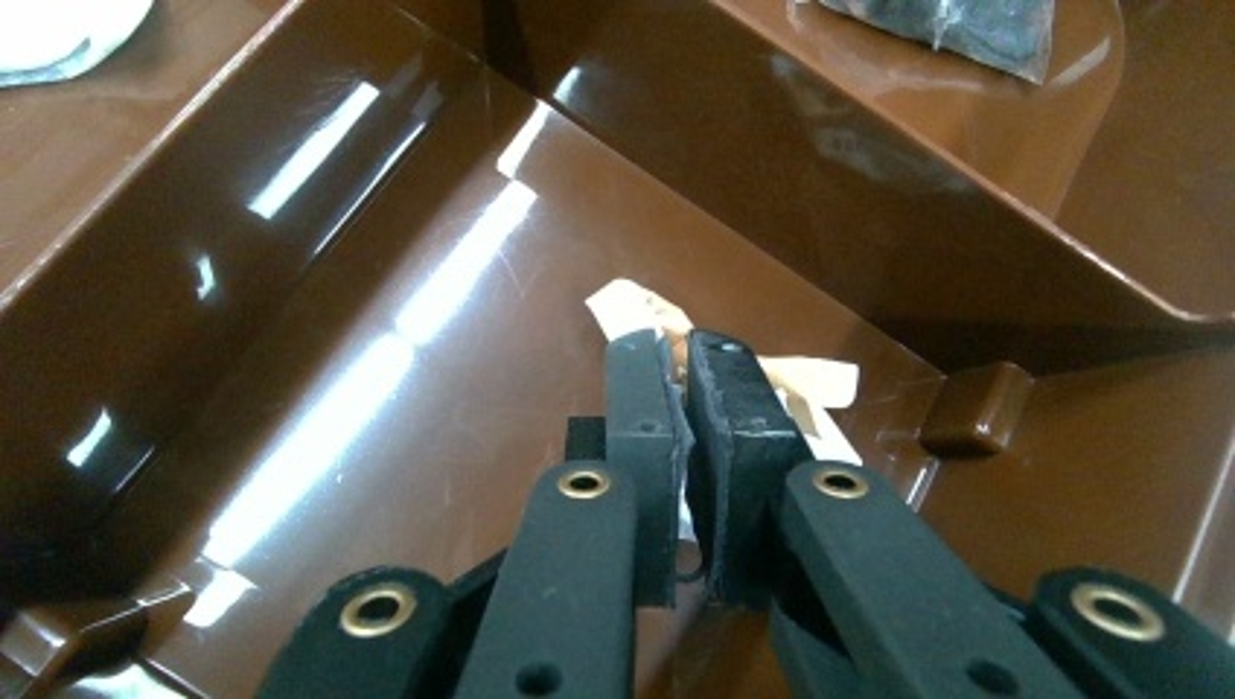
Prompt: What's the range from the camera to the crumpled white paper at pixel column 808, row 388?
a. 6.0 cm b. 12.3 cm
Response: b

